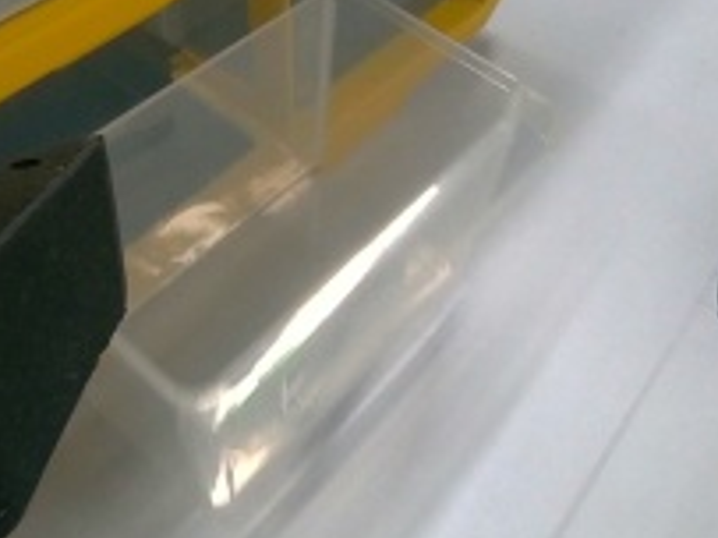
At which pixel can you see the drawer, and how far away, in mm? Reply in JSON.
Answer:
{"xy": [334, 228], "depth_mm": 292}

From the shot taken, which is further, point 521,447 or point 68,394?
point 521,447

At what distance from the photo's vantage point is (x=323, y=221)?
11.56 inches

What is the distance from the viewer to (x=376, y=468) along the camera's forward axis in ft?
0.80

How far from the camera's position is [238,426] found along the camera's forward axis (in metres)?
0.16

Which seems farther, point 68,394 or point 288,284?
point 288,284

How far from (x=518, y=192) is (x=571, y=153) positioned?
36 millimetres

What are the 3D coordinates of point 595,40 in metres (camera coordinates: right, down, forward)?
(0.118, -0.114, 0.376)

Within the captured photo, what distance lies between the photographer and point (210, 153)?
22.9cm

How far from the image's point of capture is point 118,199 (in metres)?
0.21

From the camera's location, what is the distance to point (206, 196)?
0.25 metres

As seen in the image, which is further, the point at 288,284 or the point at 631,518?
the point at 288,284

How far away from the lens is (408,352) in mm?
267

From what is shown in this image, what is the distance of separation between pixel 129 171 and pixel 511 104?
0.10m

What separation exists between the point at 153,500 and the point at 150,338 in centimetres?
5.5

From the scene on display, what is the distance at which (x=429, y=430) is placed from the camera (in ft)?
0.82

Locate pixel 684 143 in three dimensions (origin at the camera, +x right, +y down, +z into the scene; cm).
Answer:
(14.5, -5.6, 33.8)

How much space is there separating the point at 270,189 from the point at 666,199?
16.5 centimetres
